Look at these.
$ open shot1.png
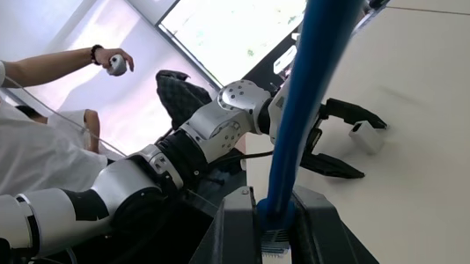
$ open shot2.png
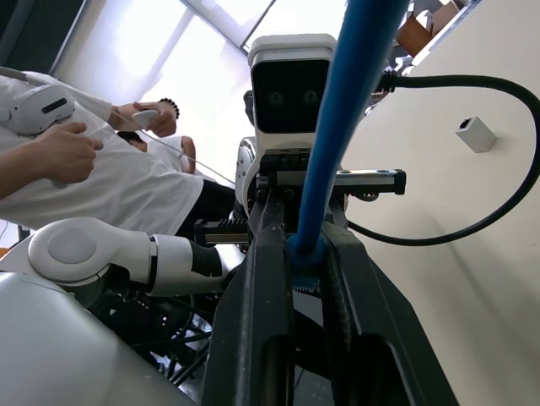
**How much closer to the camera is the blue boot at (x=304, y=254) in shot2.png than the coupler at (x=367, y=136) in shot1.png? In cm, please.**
29.5

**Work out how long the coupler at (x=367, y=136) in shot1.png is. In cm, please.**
3.8

